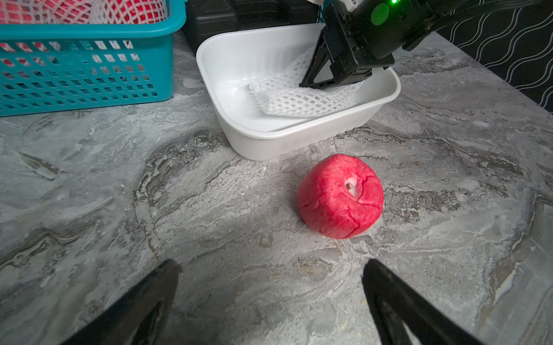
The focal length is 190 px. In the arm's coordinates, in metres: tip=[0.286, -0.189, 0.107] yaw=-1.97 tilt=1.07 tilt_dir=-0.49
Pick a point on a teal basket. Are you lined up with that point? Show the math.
Teal basket: pixel (79, 66)
Where the gripper would land if it went straight down: (255, 285)
Gap right in the image ≈ -0.184 m
Gap up in the image ≈ 0.166 m
Image right, in the arm's axes = (cos(yaw), sin(yaw)) = (cos(-1.97), sin(-1.97)) = (-0.389, -0.921)
Image up, in the arm's axes = (-sin(yaw), cos(yaw)) = (0.921, -0.389)
Move = gap right · image right + gap up · image up = -0.184 · (-0.389, -0.921) + 0.166 · (0.921, -0.389) = (0.224, 0.105) m
Target = tip + move = (0.286, -0.189) + (0.224, 0.105) = (0.510, -0.084) m
Length of the move = √(0.224² + 0.105²) = 0.247 m
Lined up (within 0.02 m)? 0.247 ≥ 0.02, so no
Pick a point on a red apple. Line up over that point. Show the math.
Red apple: pixel (340, 193)
Where the gripper would land if it went straight down: (255, 285)
Gap right in the image ≈ 0.060 m
Gap up in the image ≈ 0.057 m
Image right, in the arm's axes = (cos(yaw), sin(yaw)) = (cos(-1.97), sin(-1.97)) = (-0.389, -0.921)
Image up, in the arm's axes = (-sin(yaw), cos(yaw)) = (0.921, -0.389)
Move = gap right · image right + gap up · image up = 0.060 · (-0.389, -0.921) + 0.057 · (0.921, -0.389) = (0.029, -0.077) m
Target = tip + move = (0.286, -0.189) + (0.029, -0.077) = (0.315, -0.266) m
Length of the move = √(0.029² + (-0.077)²) = 0.082 m
Lined up already (within 0.02 m)? 0.082 ≥ 0.02, so no
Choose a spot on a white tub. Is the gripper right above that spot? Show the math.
White tub: pixel (239, 56)
Where the gripper would land if it went straight down: (255, 285)
Gap right in the image ≈ -0.038 m
Gap up in the image ≈ 0.250 m
Image right, in the arm's axes = (cos(yaw), sin(yaw)) = (cos(-1.97), sin(-1.97)) = (-0.389, -0.921)
Image up, in the arm's axes = (-sin(yaw), cos(yaw)) = (0.921, -0.389)
Move = gap right · image right + gap up · image up = -0.038 · (-0.389, -0.921) + 0.250 · (0.921, -0.389) = (0.245, -0.062) m
Target = tip + move = (0.286, -0.189) + (0.245, -0.062) = (0.531, -0.251) m
Length of the move = √(0.245² + (-0.062)²) = 0.253 m
Lined up (within 0.02 m)? 0.253 ≥ 0.02, so no
